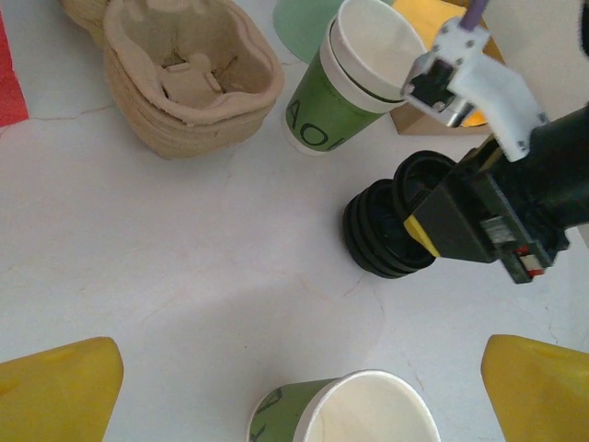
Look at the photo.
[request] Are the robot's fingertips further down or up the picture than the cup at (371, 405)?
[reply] In the picture, the robot's fingertips appear further up.
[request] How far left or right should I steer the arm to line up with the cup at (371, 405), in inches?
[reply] 1.8 inches to the right, approximately.
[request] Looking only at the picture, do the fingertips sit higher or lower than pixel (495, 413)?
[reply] In the picture, the fingertips appear higher than pixel (495, 413).
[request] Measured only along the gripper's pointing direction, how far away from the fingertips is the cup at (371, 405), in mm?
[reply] 82 millimetres along the approach axis.
